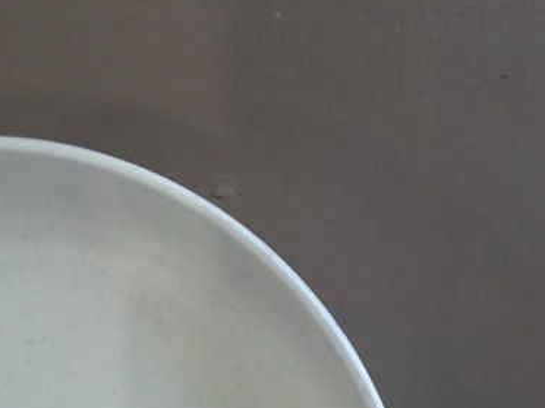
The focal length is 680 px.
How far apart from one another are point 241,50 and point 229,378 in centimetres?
8.2

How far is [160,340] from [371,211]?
0.06 meters

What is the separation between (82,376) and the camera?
0.584 ft

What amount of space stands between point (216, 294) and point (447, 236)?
59 millimetres

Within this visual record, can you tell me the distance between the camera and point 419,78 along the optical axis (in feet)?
0.53

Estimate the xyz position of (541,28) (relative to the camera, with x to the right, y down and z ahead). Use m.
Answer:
(0.063, -0.041, 0.154)

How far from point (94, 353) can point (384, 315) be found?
2.92 inches

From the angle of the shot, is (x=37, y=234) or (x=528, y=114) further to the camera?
(x=37, y=234)

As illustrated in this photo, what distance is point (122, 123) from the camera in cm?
17.9

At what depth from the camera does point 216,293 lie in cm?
17.0

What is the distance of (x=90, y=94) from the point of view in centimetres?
18.1

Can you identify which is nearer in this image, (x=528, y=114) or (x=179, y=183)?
(x=528, y=114)

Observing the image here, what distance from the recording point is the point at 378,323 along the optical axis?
164mm

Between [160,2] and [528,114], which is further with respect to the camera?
[160,2]

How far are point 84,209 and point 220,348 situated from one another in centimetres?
4.8

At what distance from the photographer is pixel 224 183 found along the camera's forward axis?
6.79 inches

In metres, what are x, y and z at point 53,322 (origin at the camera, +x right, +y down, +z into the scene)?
(-0.055, 0.030, 0.179)

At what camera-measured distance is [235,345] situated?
169 mm

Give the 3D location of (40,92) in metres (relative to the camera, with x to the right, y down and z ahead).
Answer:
(-0.060, -0.029, 0.184)

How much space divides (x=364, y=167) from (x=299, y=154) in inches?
0.64

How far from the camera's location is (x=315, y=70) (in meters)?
0.17
